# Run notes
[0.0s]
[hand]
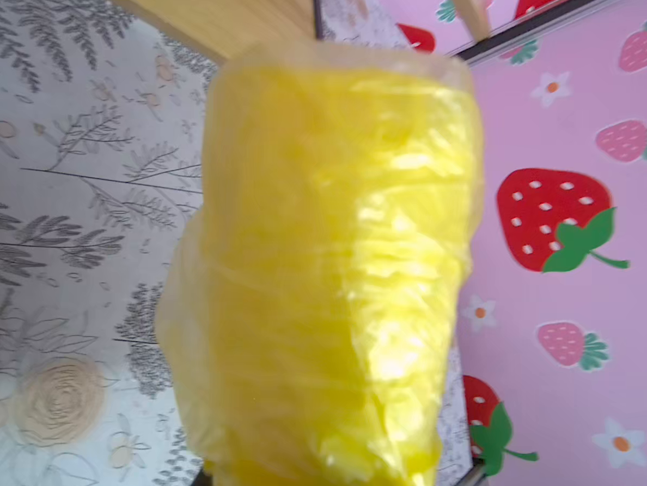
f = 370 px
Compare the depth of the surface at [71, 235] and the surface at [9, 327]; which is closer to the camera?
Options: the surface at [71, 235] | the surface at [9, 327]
the surface at [9, 327]
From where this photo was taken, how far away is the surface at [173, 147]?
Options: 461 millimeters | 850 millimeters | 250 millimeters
250 millimeters
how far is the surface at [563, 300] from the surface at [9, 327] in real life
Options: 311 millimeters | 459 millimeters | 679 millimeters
679 millimeters
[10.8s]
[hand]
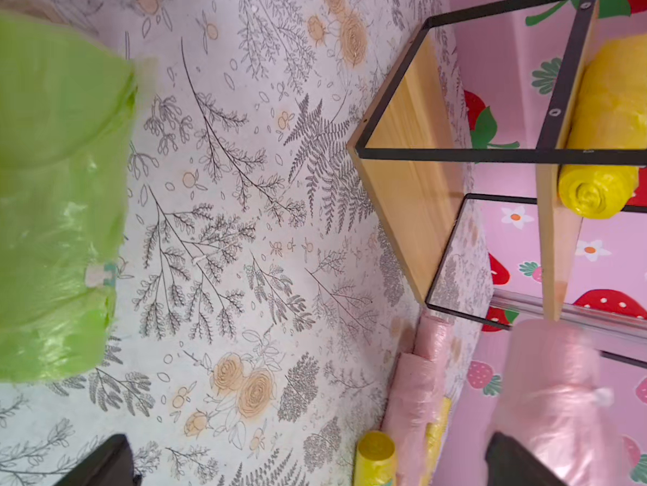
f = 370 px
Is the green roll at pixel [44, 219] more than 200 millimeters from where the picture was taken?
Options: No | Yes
No
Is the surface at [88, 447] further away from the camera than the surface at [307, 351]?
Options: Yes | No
No
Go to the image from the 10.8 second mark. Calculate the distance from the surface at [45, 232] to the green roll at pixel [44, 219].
5 millimeters.
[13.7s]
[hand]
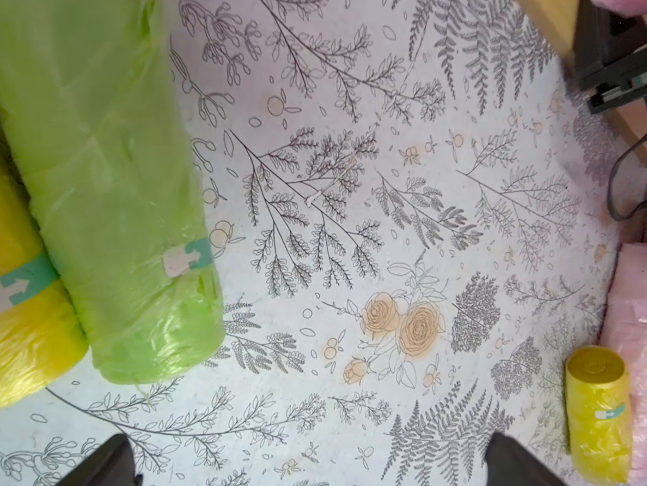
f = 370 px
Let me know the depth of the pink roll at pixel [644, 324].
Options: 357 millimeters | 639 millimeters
357 millimeters
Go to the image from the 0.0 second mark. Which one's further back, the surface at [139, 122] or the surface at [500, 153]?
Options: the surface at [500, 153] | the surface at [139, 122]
the surface at [500, 153]
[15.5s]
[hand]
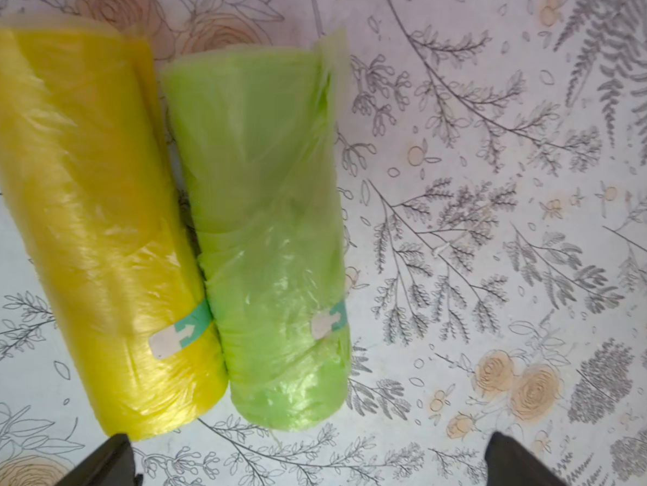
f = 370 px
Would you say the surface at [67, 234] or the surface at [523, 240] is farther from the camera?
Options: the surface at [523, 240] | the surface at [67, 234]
the surface at [523, 240]
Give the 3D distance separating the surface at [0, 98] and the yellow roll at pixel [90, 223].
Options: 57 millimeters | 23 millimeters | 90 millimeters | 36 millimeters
36 millimeters
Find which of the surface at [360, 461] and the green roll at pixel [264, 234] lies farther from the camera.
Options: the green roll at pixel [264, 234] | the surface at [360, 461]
the surface at [360, 461]
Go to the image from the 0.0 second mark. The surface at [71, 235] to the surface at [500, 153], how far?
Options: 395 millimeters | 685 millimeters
685 millimeters
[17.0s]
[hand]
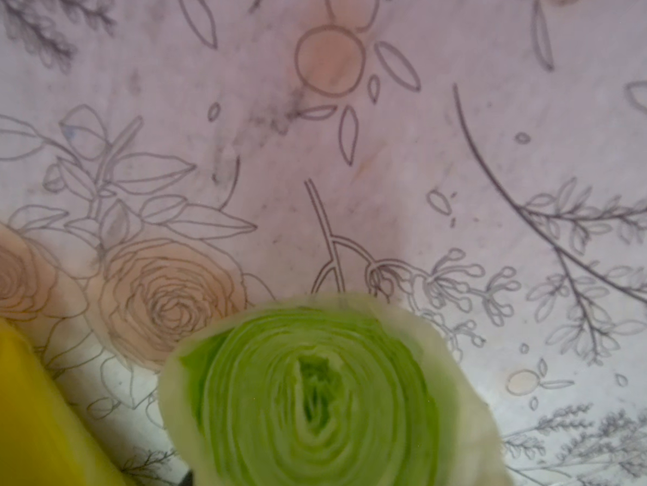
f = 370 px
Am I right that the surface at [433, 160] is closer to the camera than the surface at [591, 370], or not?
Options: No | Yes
Yes
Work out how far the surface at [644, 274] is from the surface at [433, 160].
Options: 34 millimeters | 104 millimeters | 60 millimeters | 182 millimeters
60 millimeters
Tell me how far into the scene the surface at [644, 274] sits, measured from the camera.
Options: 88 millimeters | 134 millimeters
88 millimeters
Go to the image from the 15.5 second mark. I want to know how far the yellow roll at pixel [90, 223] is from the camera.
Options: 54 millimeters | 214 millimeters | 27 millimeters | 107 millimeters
107 millimeters
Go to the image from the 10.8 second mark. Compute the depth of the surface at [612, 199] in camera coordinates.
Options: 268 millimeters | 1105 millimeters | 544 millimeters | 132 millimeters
268 millimeters
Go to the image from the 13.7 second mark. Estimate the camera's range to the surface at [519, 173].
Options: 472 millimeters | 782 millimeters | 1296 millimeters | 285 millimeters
285 millimeters
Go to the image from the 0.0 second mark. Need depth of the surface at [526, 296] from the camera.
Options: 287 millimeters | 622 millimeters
622 millimeters
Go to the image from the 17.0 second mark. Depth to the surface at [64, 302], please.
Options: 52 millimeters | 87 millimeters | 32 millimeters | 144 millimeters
87 millimeters
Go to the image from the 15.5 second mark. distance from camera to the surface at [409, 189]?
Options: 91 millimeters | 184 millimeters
184 millimeters
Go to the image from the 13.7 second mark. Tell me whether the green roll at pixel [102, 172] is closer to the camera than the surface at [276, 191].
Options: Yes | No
Yes
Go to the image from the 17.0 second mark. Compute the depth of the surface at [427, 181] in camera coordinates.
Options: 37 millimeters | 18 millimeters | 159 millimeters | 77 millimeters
77 millimeters
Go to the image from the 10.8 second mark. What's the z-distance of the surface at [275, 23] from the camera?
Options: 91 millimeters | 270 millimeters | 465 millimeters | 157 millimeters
270 millimeters
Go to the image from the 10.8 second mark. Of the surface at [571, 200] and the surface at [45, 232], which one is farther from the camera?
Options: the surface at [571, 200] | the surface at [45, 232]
the surface at [571, 200]
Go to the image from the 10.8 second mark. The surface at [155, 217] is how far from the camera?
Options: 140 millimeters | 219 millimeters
219 millimeters
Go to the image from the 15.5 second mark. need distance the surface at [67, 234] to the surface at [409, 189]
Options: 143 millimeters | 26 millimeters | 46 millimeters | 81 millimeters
143 millimeters
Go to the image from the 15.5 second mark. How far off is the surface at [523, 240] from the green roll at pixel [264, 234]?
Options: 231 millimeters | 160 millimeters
160 millimeters
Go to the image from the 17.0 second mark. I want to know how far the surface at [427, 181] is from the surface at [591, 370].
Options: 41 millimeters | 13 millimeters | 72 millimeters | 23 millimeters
72 millimeters
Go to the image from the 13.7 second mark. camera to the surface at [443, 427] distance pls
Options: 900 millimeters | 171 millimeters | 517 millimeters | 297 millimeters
297 millimeters
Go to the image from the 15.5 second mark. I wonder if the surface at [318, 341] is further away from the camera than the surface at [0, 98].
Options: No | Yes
Yes
